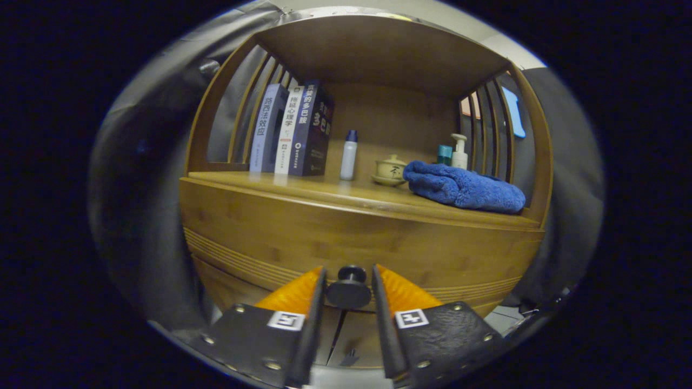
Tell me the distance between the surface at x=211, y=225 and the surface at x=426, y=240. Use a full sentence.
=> The surface at x=211, y=225 and the surface at x=426, y=240 are 23.7 cm apart.
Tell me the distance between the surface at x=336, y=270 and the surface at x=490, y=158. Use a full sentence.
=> The surface at x=336, y=270 and the surface at x=490, y=158 are 39.7 cm apart.
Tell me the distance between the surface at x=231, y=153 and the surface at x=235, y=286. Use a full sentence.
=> The surface at x=231, y=153 and the surface at x=235, y=286 are 26.2 cm apart.
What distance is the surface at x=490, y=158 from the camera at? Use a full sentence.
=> The image puts the surface at x=490, y=158 at a depth of 29.2 cm.
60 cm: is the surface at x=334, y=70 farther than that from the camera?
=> No.
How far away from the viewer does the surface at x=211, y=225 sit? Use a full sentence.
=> The scene depth at the surface at x=211, y=225 is 16.3 cm.
